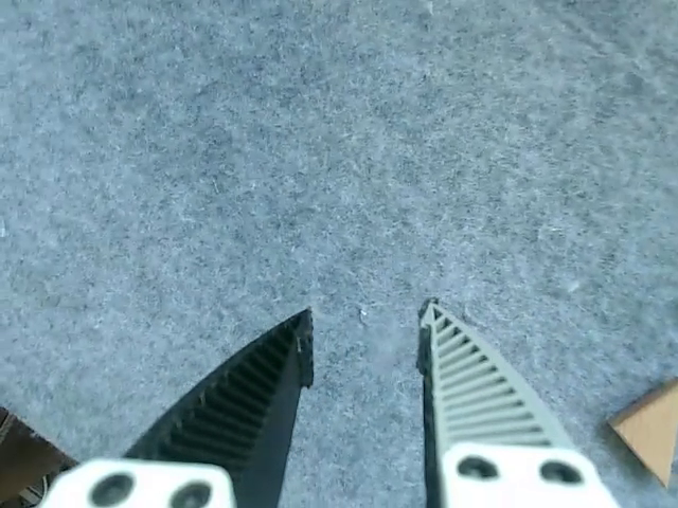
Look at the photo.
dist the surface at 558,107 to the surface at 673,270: 8.4 centimeters.
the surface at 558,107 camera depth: 20.1 centimeters.
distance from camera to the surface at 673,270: 20.3 centimeters.
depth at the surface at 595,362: 21.0 centimeters.
